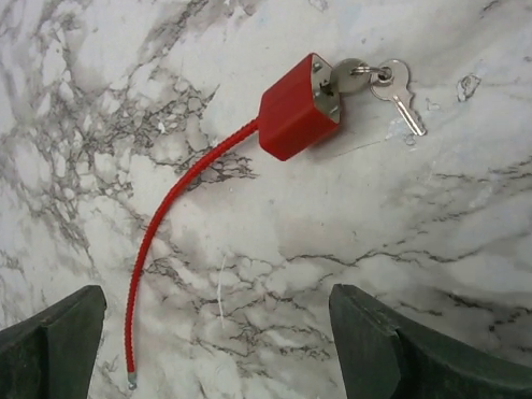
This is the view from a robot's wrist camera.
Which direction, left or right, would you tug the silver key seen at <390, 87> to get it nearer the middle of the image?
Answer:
left
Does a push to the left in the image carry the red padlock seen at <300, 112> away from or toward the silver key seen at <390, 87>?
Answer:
away from
